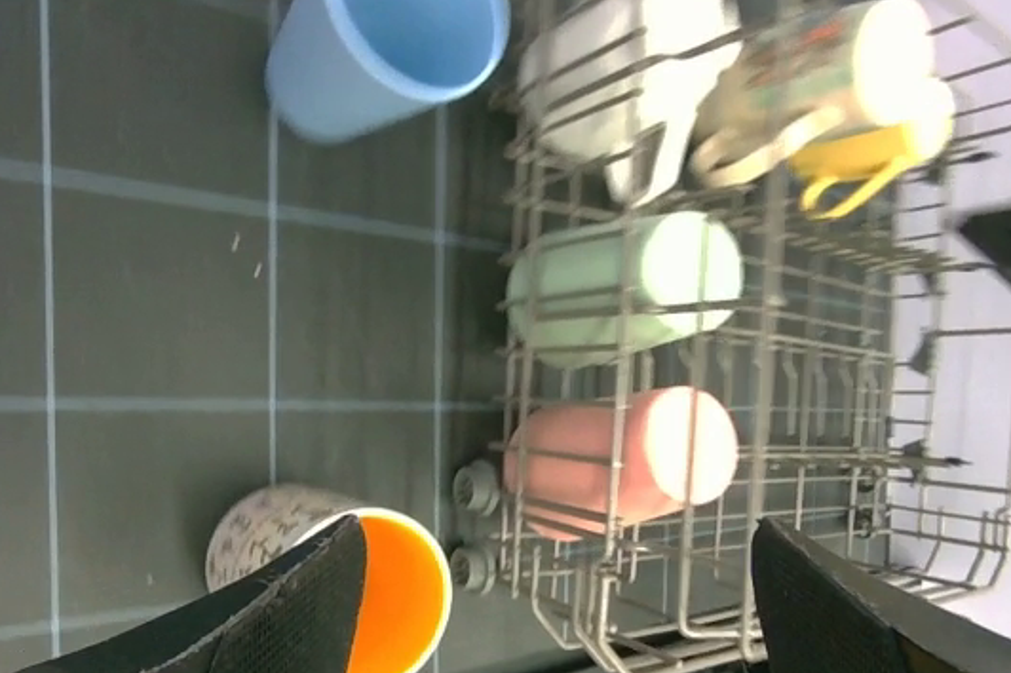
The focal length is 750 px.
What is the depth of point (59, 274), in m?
0.35
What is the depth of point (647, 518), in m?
0.40
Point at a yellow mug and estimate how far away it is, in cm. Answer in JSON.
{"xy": [869, 158], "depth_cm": 57.3}
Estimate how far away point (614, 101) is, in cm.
38.0
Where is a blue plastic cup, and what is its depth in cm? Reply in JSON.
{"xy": [341, 88], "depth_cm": 34.8}
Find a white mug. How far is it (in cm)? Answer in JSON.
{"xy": [679, 16], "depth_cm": 37.8}
